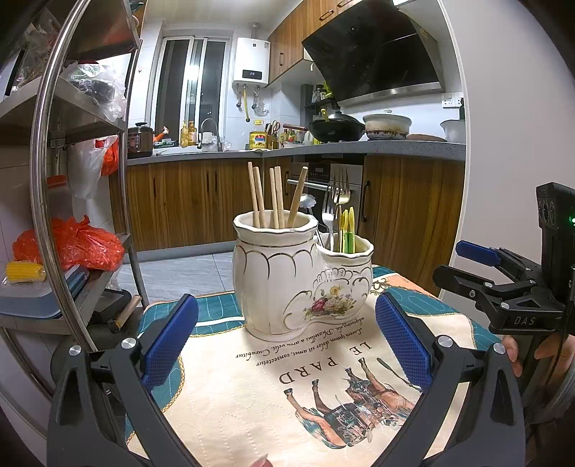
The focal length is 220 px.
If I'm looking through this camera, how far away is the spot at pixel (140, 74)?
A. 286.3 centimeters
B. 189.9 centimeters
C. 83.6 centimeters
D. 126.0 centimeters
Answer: D.
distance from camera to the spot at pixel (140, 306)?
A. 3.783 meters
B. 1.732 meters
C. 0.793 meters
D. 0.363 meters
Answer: C.
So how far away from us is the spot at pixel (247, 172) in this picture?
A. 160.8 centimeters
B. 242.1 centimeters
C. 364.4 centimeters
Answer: A.
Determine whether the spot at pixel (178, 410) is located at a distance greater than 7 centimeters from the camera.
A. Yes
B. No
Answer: A.
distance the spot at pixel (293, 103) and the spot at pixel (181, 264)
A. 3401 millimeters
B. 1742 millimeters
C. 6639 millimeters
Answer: B.
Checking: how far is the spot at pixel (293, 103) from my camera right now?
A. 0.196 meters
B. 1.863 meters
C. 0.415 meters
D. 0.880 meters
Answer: B.
